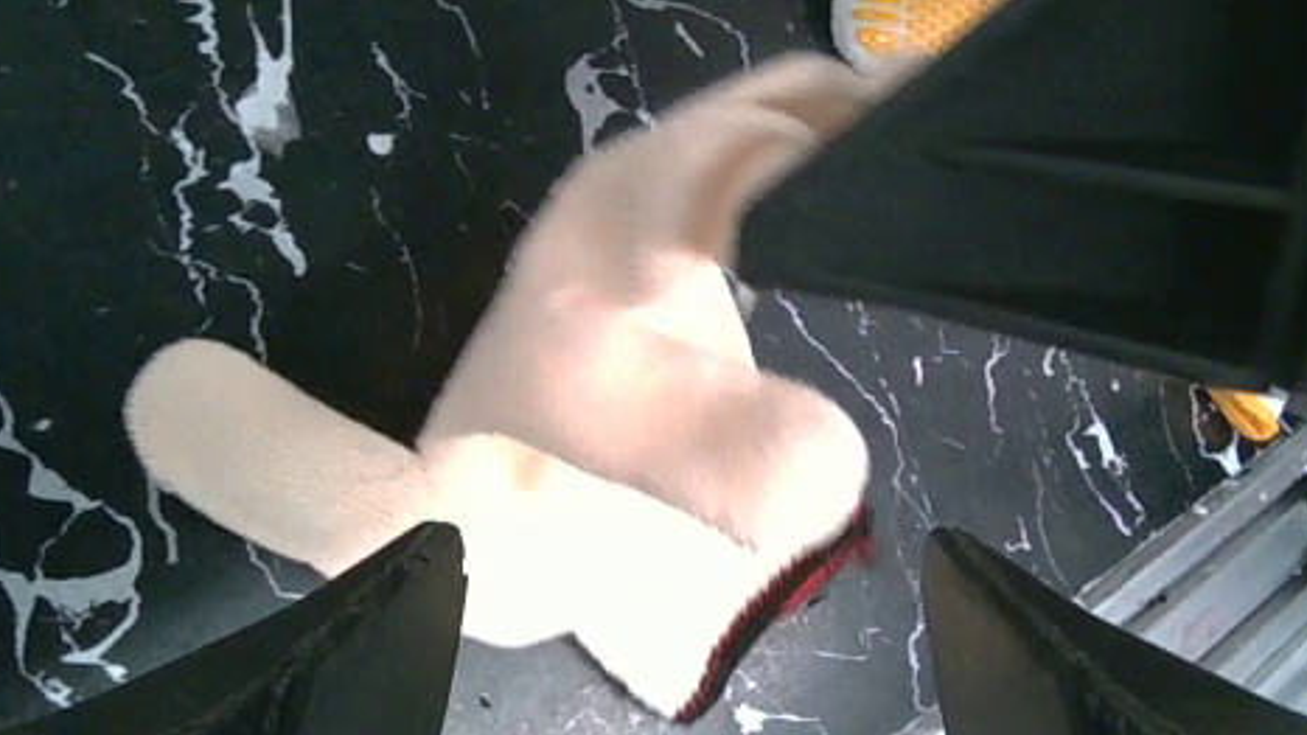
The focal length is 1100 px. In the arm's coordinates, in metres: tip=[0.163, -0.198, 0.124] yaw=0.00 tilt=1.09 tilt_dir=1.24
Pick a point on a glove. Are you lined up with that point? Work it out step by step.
Glove: at (713, 500)
Going straight down, the gripper lands at: (423, 548)
Gap right in the picture ~ 0.019 m
Gap up in the picture ~ 0.008 m
Picture right, in the arm's axes = (cos(yaw), sin(yaw)) = (cos(0.00), sin(0.00)) = (1.000, 0.000)
Picture up, in the arm's axes = (-sin(yaw), cos(yaw)) = (0.000, 1.000)
Move = gap right * picture right + gap up * picture up = 0.019 * (1.000, 0.000) + 0.008 * (0.000, 1.000) = (0.019, 0.008) m
Target = tip + move = (0.163, -0.198) + (0.019, 0.008) = (0.182, -0.190) m
Distance to move = sqrt(0.019**2 + 0.008**2) = 0.021 m
Lined up (within 0.02 m)? 0.021 >= 0.02, so no
